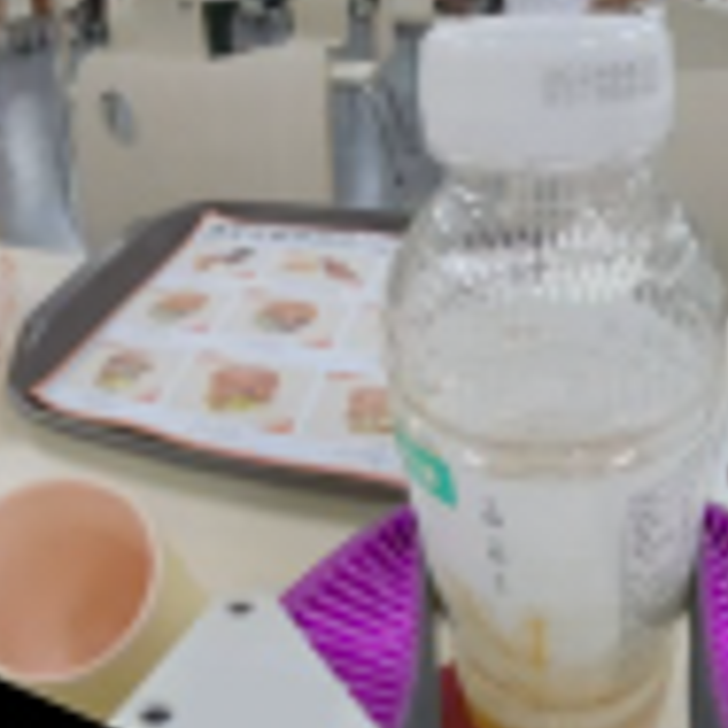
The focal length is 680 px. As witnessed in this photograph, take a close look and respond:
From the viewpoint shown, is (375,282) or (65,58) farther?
(65,58)

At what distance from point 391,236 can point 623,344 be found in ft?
1.557

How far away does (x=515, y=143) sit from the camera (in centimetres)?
7.4

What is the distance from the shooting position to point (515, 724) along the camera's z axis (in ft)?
0.487

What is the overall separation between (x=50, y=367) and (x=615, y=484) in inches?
16.22

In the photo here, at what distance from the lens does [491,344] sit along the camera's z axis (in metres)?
0.083

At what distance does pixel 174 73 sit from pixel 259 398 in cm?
50.3

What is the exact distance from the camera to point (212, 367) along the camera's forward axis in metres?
0.412

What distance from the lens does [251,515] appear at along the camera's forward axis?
1.071 ft

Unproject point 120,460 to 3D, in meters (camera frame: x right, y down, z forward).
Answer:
(-0.140, 0.058, 0.361)

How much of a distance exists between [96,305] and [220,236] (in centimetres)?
14.1

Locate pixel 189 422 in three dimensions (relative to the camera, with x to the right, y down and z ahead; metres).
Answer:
(-0.100, 0.035, 0.373)

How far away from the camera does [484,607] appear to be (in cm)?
11.3

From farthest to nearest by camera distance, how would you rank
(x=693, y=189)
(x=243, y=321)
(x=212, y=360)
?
(x=693, y=189)
(x=243, y=321)
(x=212, y=360)

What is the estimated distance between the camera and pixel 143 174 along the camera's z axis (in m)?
0.764

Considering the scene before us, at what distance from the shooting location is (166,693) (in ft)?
0.283

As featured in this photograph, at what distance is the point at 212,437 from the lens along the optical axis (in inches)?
14.21

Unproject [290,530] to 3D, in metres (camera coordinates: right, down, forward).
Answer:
(-0.038, 0.079, 0.317)

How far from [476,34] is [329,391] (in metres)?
0.321

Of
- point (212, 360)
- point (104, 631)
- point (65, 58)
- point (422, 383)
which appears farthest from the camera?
point (65, 58)

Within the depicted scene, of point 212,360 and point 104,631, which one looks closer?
point 104,631

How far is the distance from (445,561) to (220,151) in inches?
27.46

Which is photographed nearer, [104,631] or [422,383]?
[422,383]
